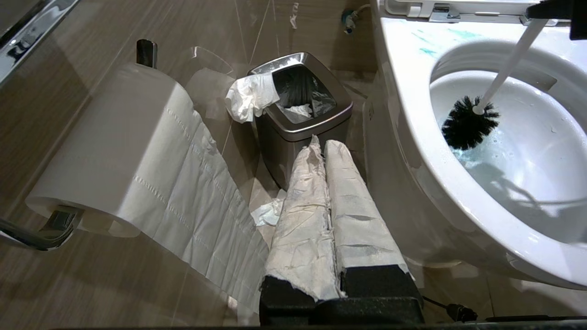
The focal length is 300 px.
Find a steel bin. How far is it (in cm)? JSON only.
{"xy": [303, 132], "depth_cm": 60.3}
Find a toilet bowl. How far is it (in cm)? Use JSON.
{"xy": [412, 114], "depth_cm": 45.0}
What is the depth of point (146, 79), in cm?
21.1
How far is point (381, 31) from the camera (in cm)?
56.8
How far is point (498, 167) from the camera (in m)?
0.582
